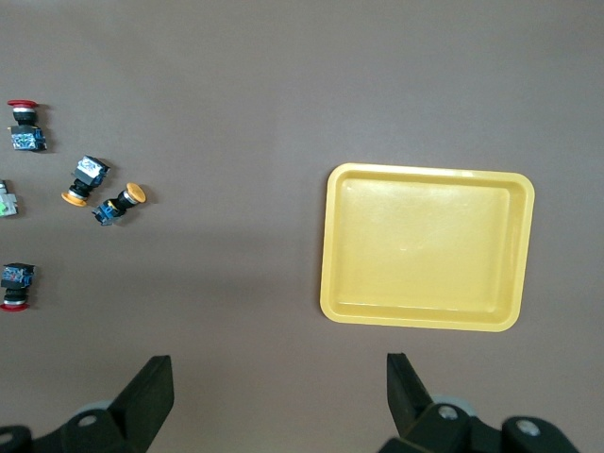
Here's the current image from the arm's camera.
So how far away from us is the spot at pixel <157, 190> in this picture?
Answer: 62.1 cm
I'd like to know the distance between the spot at pixel <247, 117> and the yellow tray seen at <425, 171>.
Answer: 30.4 cm
From this vantage point, how far off is the spot at pixel <247, 117>?
Answer: 60.4 cm
Checking: how far is the yellow tray seen at <425, 171> from my camera right now?
Answer: 59.1 cm
What distance is the spot at pixel <547, 94> from the camera at?
Answer: 58.9 cm
Please report the distance between the lens and the spot at pixel <435, 343>.
Answer: 63.9 cm
How much distance separates the camera from the spot at pixel <500, 151>?
Answer: 60.1 cm
If I'm looking through this camera, how far away is the spot at pixel <341, 265>?
Answer: 62.8 cm
